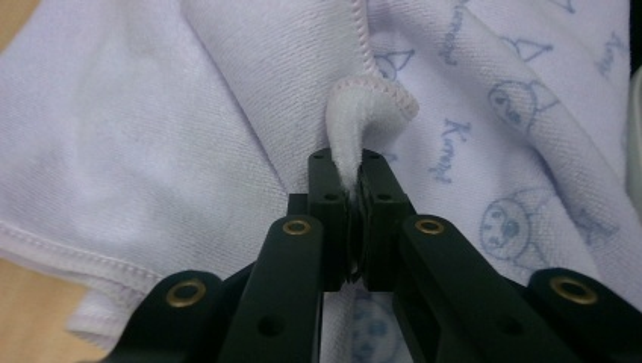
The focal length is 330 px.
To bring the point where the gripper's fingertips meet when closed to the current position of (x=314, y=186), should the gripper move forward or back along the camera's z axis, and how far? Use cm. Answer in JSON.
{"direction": "back", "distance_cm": 2.3}

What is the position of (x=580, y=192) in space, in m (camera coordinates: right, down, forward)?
(0.083, 0.004, 0.103)

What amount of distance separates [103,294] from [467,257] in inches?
4.49

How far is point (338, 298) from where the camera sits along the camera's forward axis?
0.092 m

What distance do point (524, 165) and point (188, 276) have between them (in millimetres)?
108

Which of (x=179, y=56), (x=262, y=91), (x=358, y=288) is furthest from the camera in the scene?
(x=179, y=56)

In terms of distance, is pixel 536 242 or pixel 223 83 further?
pixel 223 83

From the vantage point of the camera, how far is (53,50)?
0.159 m

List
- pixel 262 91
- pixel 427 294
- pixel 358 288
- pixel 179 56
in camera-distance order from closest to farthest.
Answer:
1. pixel 427 294
2. pixel 358 288
3. pixel 262 91
4. pixel 179 56

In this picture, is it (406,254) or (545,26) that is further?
(545,26)

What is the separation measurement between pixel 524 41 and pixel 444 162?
0.065 m

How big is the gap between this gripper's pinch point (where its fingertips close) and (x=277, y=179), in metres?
0.029

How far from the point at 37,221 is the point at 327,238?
0.112 metres

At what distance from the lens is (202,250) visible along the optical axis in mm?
115

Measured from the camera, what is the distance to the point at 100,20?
0.163m

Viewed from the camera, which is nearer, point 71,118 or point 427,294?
point 427,294

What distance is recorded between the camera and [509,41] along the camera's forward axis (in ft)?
0.429

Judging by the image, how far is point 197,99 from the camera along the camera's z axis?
0.134 meters

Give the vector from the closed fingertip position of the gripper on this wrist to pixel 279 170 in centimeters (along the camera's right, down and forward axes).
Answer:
(-2.5, -1.1, 0.7)

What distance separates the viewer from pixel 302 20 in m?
0.112

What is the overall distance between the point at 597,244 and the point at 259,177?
0.113m

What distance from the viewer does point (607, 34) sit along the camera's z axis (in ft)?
0.452

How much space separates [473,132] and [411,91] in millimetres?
28

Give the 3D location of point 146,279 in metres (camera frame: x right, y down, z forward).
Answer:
(-0.056, 0.032, 0.105)

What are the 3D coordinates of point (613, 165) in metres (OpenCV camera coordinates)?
(0.106, -0.006, 0.117)

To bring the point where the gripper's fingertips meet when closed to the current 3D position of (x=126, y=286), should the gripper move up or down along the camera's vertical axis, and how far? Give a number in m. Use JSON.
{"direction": "down", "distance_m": 0.028}

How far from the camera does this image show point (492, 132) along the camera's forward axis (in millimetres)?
117
